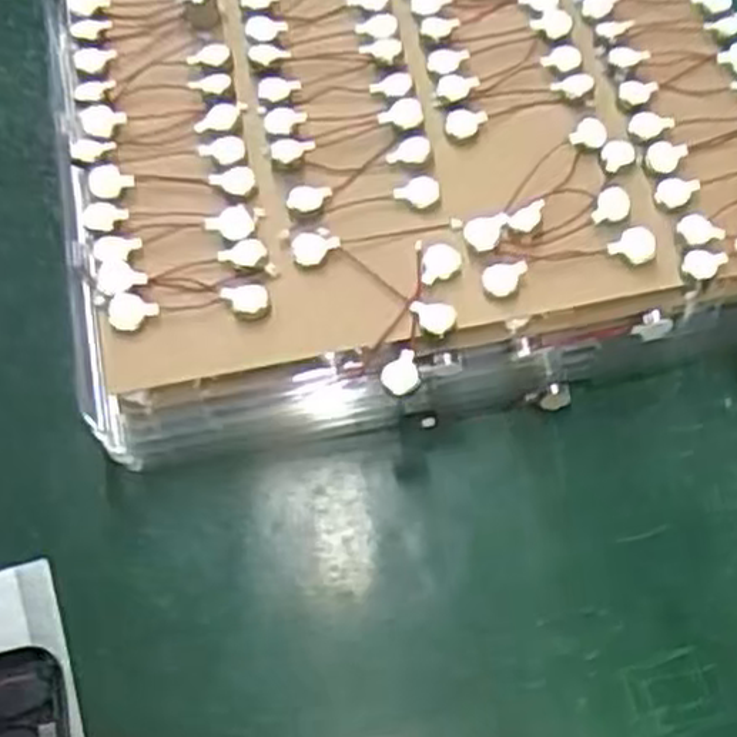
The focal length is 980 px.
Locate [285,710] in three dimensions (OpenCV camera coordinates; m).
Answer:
(-0.021, 0.086, 0.242)

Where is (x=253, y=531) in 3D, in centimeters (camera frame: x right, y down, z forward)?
(-3.1, 4.4, 26.5)

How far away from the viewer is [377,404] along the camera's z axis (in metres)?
0.27

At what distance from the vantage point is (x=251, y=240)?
0.884 ft

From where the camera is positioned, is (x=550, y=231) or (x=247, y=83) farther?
(x=247, y=83)

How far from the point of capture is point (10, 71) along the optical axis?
343 mm

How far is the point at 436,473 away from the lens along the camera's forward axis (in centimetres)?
27.7

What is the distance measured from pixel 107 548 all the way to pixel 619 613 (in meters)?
0.14

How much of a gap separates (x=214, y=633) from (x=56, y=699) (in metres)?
0.04

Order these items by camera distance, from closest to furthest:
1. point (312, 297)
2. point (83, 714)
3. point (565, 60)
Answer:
point (83, 714) → point (312, 297) → point (565, 60)

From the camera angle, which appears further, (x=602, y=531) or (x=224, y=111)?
(x=224, y=111)

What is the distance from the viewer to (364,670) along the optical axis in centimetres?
24.7

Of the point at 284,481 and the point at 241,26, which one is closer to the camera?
the point at 284,481

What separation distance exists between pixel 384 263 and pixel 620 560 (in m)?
0.10

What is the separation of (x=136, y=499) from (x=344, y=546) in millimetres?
59

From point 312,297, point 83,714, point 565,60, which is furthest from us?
point 565,60

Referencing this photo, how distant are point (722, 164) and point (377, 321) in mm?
108

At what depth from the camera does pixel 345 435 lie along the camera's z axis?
27.6cm

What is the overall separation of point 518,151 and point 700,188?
5.1cm

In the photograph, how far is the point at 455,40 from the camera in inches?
11.82

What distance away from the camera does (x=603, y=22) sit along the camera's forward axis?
0.981ft

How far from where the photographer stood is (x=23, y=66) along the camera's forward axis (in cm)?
34.3

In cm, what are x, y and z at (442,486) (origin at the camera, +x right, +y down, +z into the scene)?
(2.1, 3.3, 27.4)
